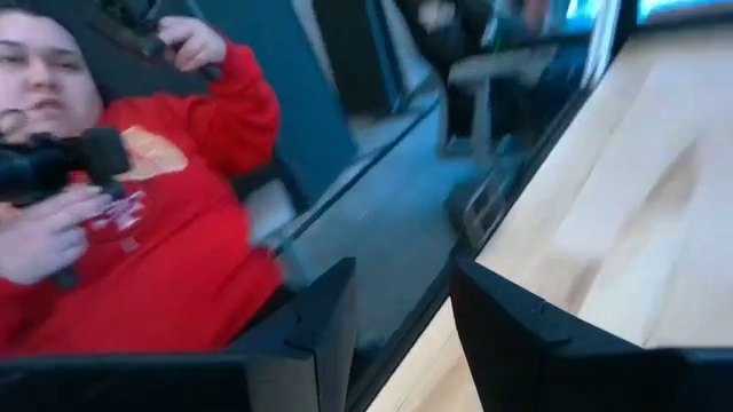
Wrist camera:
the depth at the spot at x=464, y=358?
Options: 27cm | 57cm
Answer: 27cm
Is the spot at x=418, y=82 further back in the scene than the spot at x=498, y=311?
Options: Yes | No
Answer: Yes
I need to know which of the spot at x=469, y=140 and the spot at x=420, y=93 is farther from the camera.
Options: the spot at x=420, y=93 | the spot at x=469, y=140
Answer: the spot at x=420, y=93
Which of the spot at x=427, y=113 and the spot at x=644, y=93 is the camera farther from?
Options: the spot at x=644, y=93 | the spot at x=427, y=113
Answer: the spot at x=427, y=113
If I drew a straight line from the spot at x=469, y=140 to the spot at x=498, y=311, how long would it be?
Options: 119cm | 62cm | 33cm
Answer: 119cm
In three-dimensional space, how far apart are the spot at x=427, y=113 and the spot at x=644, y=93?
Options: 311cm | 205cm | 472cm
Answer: 205cm
